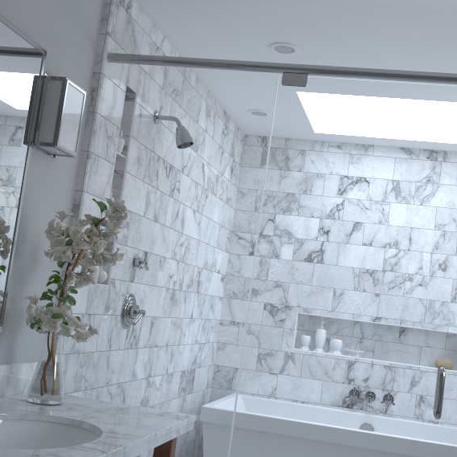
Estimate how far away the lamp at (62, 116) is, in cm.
257.0
